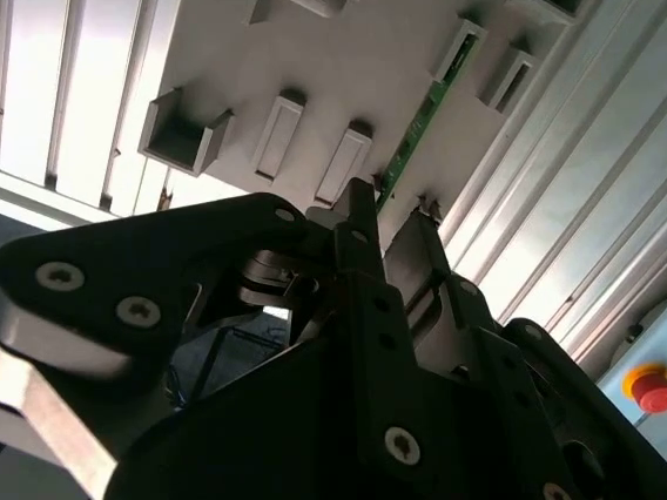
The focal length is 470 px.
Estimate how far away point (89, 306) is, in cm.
6.9
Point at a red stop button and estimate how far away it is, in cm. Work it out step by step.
Location: (653, 390)
Opposite edges: (640, 407), (666, 381)
Size in the image = sqrt((666 - 640)^2 + (407 - 381)^2) = 37 px
True size ≈ 2.7 cm
Depth = focal length * true size / size in the image = 470 * 2.7 / 37 = 34.3 cm
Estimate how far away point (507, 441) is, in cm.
7.4
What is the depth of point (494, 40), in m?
0.27
